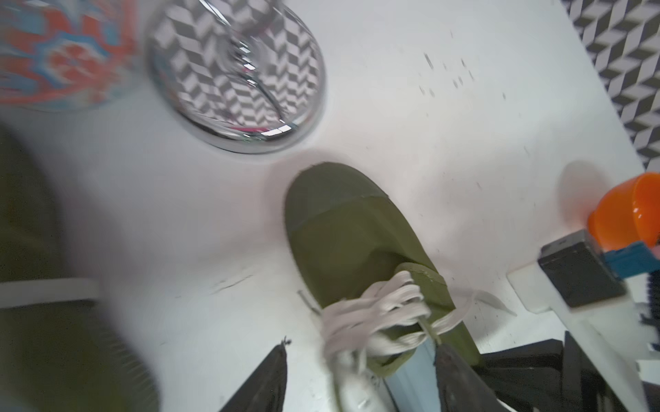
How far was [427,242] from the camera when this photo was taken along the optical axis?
0.247m

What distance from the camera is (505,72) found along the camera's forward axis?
331 millimetres

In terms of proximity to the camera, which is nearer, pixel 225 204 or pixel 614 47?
pixel 225 204

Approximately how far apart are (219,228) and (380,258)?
13.8cm

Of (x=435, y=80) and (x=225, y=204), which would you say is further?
(x=435, y=80)

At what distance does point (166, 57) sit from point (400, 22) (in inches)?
10.52

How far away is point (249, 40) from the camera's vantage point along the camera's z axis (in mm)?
203

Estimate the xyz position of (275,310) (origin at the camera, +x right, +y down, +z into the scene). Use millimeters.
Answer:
(-59, 77, 198)

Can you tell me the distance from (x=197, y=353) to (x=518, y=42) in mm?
546

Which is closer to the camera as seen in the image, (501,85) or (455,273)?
(455,273)

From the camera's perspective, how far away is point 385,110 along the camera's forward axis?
26.5 cm

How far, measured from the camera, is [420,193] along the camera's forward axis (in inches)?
10.09

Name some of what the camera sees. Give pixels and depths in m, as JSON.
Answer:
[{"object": "pale-blue insole", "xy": [410, 371], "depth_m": 0.202}, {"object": "olive sneaker", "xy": [350, 231], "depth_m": 0.182}]

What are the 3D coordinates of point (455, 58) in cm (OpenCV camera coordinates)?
(14.9, -19.8, 31.1)

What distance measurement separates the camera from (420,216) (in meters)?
0.251

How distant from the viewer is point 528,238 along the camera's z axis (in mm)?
286

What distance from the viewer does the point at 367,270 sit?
0.588 ft

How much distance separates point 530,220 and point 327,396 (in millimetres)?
302
